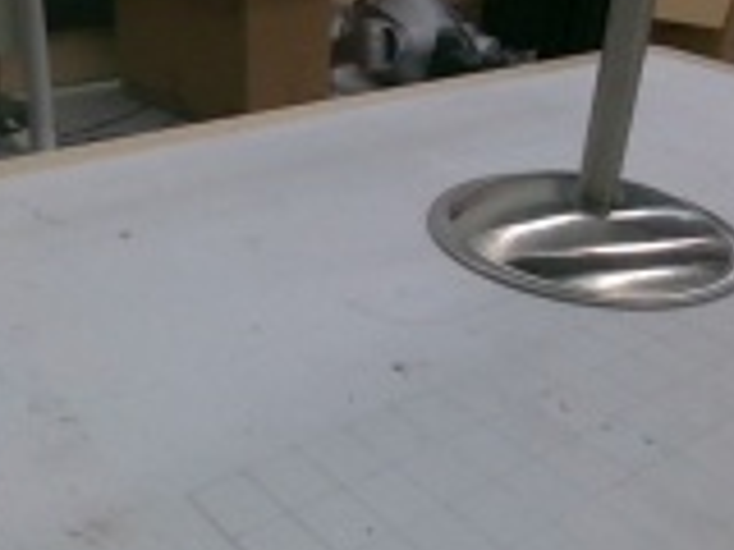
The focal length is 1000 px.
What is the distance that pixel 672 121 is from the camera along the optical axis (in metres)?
0.67

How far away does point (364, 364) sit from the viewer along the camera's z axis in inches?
14.17

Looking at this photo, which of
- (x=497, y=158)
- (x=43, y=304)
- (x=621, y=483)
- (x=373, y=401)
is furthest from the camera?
(x=497, y=158)

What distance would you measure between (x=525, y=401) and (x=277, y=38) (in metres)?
2.18

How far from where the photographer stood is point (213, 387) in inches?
13.41

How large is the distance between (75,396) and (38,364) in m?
0.03

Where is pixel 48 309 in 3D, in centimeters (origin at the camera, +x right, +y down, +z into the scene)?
(-12.3, 1.4, 38.2)

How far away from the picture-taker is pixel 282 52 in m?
2.45

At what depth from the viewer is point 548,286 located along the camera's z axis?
0.42 m

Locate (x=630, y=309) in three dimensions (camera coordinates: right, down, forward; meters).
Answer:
(0.109, 0.015, 0.414)

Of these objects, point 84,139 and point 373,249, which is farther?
point 84,139

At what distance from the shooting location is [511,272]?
1.403 ft

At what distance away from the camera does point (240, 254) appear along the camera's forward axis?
17.28 inches

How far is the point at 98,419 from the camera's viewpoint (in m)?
0.32

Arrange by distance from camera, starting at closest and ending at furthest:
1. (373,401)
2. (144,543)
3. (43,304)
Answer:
1. (144,543)
2. (373,401)
3. (43,304)

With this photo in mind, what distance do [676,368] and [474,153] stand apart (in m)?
0.24

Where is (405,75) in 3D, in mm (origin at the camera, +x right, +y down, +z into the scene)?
(103, -527, 2721)

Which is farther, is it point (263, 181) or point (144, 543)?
point (263, 181)

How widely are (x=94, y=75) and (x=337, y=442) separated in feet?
8.56

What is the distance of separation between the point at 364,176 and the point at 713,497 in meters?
0.28

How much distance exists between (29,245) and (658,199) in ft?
0.99

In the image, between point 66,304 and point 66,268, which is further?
point 66,268

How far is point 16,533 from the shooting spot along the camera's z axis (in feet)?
0.87
